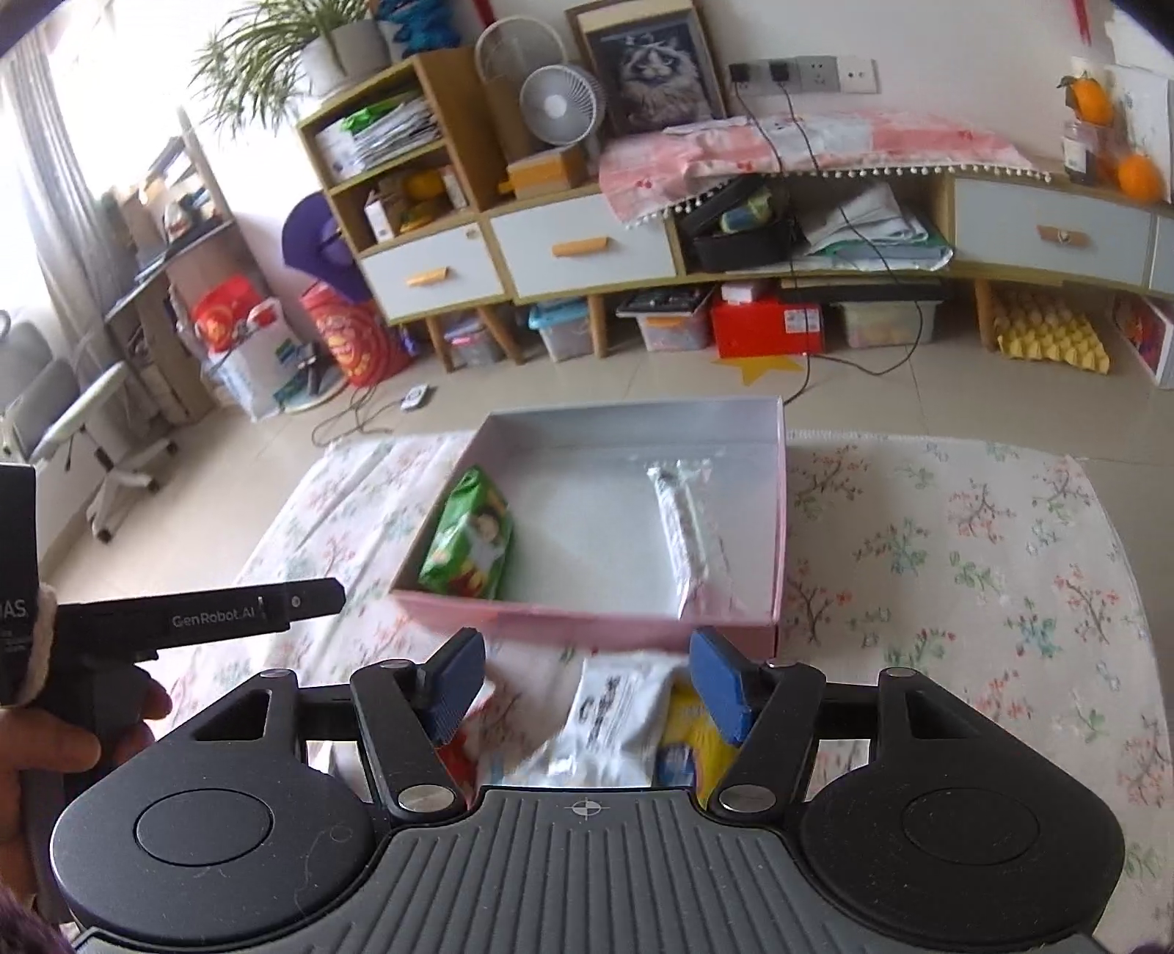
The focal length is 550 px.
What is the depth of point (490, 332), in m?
1.268
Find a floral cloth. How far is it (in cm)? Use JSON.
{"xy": [972, 564], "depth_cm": 28.7}
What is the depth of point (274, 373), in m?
1.595
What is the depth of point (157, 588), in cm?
118.7
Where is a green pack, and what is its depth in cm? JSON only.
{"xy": [467, 555], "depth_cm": 34.8}
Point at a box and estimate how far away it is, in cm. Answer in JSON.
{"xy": [588, 577], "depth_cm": 37.0}
